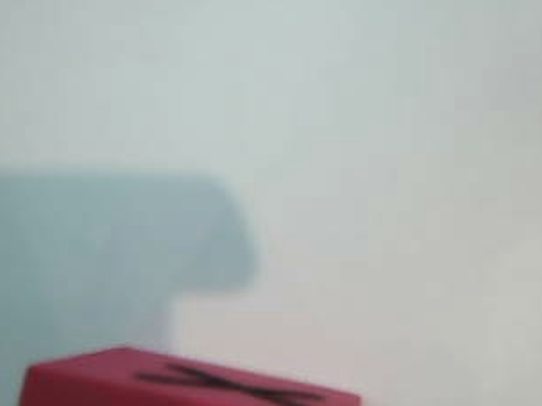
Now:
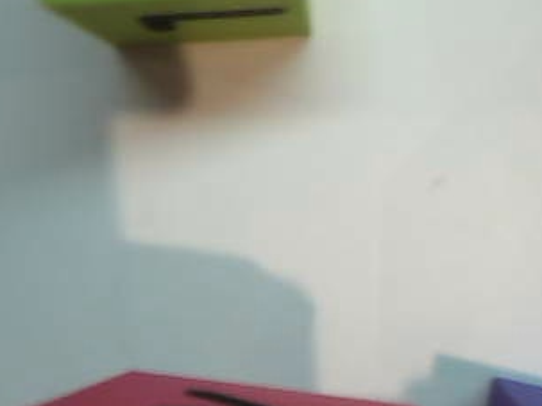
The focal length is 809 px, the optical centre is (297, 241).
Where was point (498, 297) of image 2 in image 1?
out of view
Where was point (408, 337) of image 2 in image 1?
out of view
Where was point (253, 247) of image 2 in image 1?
out of view
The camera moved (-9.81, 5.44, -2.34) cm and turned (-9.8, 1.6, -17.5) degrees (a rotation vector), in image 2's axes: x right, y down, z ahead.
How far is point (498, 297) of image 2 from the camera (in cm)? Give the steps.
In image 1: out of view, so can't triangulate
Depth ≈ 20.0 cm
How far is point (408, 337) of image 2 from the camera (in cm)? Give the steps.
In image 1: out of view, so can't triangulate
Depth ≈ 20.2 cm
